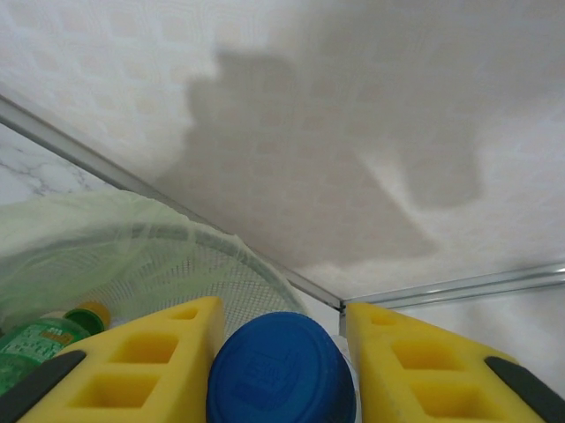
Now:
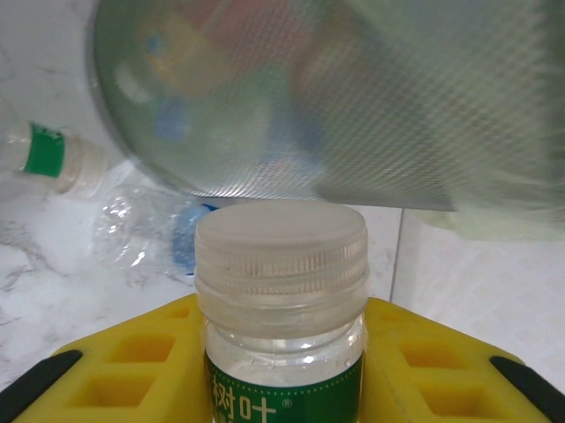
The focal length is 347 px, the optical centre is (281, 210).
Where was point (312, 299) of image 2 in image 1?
moved
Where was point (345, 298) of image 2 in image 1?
moved
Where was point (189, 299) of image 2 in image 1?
moved
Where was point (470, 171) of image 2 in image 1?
out of view
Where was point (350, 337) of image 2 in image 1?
moved
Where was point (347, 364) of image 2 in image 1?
moved
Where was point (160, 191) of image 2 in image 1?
out of view
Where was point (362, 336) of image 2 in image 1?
moved
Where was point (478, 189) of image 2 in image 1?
out of view
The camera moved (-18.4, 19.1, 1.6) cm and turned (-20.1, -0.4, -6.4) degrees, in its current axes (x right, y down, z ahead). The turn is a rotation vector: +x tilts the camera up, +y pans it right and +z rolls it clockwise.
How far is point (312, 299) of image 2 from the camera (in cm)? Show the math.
In image 1: it moved, so can't triangulate
Estimated depth ≈ 6.3 cm
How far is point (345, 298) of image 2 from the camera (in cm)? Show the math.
In image 1: it moved, so can't triangulate
Estimated depth ≈ 6.8 cm
